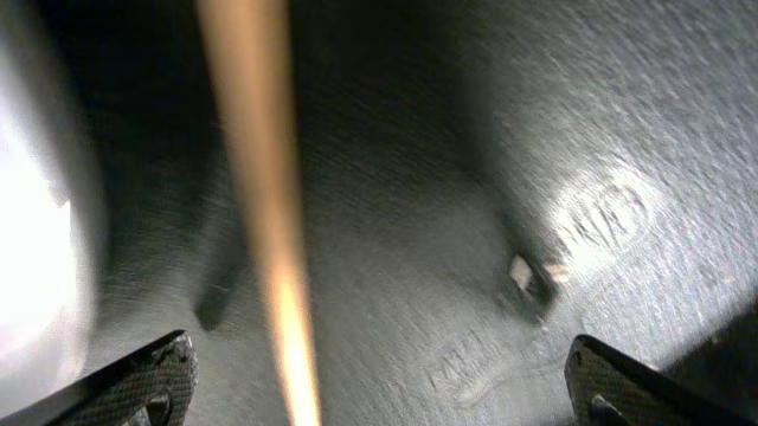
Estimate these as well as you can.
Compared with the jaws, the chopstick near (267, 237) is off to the left.
